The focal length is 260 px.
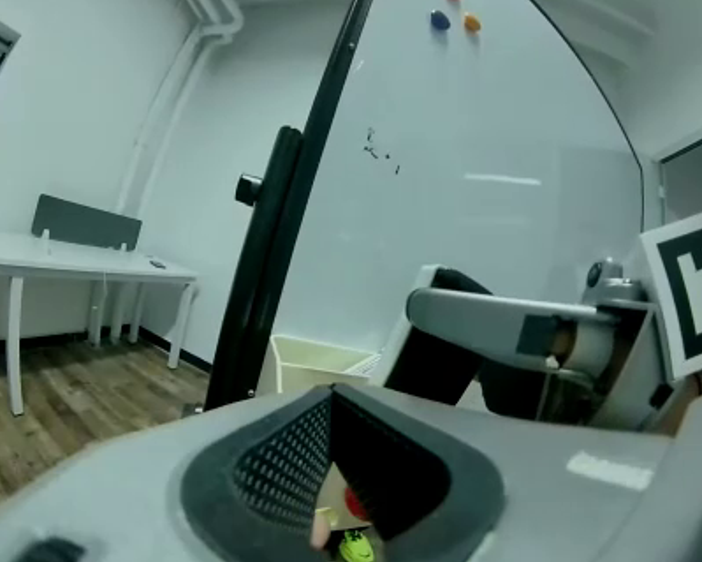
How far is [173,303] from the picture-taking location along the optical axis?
1.85 meters

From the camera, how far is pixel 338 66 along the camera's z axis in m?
0.20

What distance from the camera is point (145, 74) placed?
4.066 ft

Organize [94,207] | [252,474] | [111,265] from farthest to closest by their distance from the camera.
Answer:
[94,207], [111,265], [252,474]

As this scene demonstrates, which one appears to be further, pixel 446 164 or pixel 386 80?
pixel 446 164

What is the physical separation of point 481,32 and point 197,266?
2003 mm

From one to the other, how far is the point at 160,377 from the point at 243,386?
1.95m

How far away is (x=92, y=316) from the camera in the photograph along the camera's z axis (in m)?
1.45

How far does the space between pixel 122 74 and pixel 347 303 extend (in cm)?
219.7

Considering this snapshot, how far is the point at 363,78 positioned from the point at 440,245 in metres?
0.18

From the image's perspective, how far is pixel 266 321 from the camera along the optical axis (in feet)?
0.68

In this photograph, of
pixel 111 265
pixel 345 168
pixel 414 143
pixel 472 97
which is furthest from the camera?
pixel 111 265

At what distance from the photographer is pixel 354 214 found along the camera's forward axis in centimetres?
23.1

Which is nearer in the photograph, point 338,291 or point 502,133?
point 338,291

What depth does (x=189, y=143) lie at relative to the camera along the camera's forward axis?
1.68 meters

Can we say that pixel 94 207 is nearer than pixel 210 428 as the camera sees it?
No

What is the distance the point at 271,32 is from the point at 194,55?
67.8 centimetres

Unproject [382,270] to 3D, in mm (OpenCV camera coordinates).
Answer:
(30, -10, 249)

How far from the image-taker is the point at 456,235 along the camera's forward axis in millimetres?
278

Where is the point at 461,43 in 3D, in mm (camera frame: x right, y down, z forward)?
(152, -301, 259)

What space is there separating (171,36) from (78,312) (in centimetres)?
220.6

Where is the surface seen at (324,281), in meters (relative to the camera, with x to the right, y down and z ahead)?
(-0.023, 0.000, 0.229)

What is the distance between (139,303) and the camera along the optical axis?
1801 millimetres
